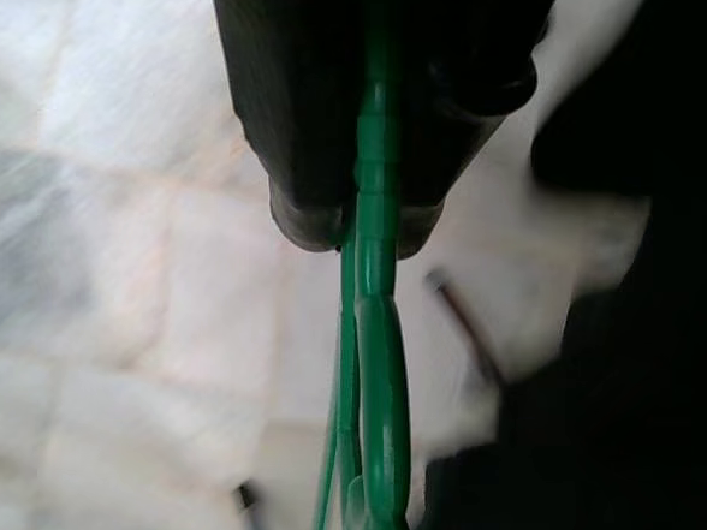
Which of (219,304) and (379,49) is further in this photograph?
(219,304)

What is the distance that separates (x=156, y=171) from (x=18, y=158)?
0.16m

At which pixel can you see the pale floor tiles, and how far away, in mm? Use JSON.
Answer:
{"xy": [105, 344], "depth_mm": 582}

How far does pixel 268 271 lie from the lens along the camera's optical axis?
59.3 cm

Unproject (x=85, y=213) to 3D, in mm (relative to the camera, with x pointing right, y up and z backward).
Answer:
(-320, 62, -559)

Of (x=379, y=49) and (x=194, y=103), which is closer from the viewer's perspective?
(x=379, y=49)

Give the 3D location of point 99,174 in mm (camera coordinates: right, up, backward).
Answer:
(-302, 107, -557)

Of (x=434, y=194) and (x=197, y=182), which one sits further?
(x=197, y=182)

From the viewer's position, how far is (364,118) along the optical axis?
2.39 inches

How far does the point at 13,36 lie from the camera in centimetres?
54.0

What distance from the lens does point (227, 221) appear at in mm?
579

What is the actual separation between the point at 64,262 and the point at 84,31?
27.0cm

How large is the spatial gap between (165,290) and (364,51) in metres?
0.57

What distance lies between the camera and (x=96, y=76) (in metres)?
0.55

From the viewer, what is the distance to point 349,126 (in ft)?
0.20

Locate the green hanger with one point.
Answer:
(374, 380)

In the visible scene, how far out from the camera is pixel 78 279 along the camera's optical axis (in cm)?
56.8

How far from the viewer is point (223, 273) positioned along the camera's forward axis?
58.5 centimetres

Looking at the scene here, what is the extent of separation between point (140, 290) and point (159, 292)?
0.02m
